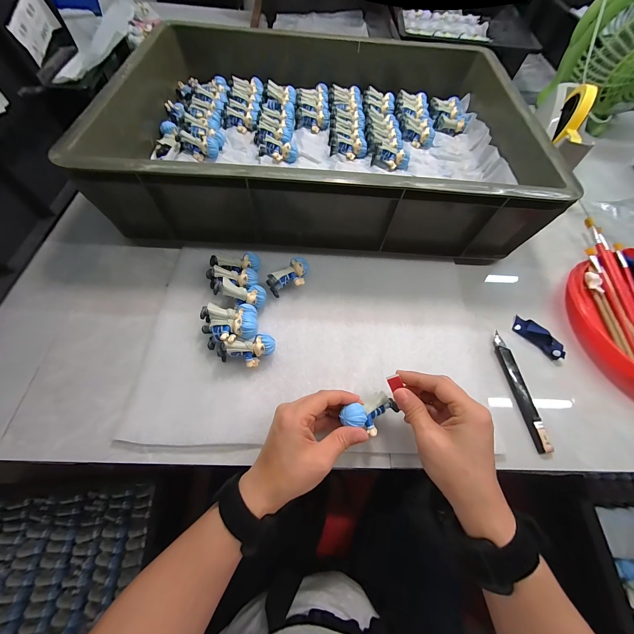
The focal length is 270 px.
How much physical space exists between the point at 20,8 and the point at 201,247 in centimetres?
32.3

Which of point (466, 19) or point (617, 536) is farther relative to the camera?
point (466, 19)

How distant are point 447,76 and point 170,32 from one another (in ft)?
1.686

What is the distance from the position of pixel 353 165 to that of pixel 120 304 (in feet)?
1.365

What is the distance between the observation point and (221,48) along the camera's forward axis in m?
0.490

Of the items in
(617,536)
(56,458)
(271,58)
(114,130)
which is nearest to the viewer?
(56,458)

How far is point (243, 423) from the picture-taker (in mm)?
287

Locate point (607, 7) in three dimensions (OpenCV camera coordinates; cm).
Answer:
(52.4, -55.9, 48.1)

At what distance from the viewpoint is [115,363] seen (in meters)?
0.315

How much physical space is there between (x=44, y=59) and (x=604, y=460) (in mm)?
830

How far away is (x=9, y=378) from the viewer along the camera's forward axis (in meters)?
0.299

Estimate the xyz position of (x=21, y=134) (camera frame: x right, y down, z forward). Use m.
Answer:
(-0.379, -0.234, 0.341)

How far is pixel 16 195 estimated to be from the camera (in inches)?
13.99

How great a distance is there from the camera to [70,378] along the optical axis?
310mm

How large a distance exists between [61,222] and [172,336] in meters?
0.278

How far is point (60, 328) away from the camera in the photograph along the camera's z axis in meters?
0.338

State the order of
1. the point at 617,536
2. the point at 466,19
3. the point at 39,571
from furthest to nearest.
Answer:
the point at 466,19 > the point at 39,571 > the point at 617,536

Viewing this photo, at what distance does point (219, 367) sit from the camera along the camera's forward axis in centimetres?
31.5

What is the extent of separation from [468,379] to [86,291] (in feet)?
1.675

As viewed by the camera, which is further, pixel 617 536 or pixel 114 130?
pixel 617 536

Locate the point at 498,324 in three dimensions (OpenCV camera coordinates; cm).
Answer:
(24.7, 1.0, 36.2)

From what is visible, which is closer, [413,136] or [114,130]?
[114,130]

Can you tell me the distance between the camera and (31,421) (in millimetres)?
287
